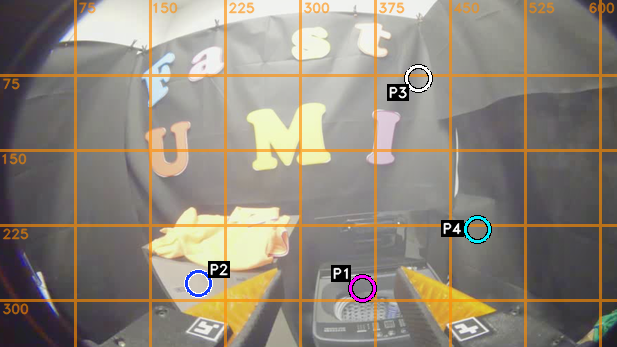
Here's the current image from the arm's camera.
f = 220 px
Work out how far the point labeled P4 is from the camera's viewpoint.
0.736 metres
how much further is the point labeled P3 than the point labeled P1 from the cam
0.328 metres
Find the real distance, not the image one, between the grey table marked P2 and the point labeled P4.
1.048 metres
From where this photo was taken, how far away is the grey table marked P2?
0.418 metres
